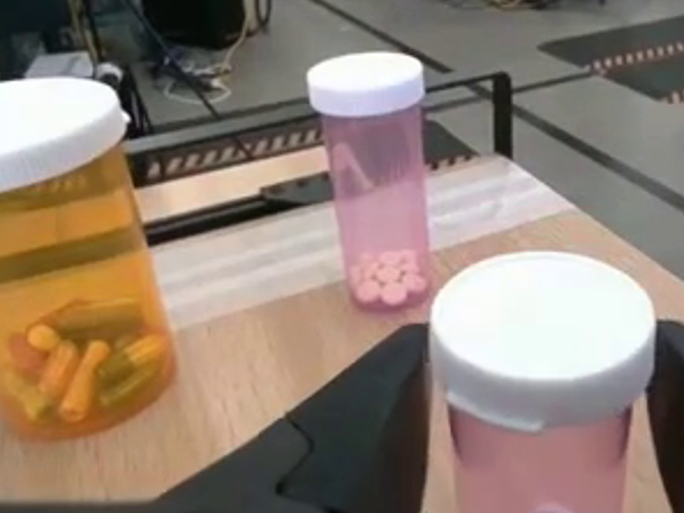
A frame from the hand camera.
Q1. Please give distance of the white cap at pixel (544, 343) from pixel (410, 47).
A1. 386.6 cm

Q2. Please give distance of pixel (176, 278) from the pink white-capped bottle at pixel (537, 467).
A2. 15.6 cm

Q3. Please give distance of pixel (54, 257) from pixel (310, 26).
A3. 427.9 cm

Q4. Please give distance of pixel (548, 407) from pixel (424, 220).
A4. 11.5 cm

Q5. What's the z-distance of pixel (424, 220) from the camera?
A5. 19.1 cm

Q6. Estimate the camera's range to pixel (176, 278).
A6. 22.4 cm

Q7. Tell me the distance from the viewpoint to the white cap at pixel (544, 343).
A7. 8.2 cm

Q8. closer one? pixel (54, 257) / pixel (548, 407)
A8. pixel (548, 407)

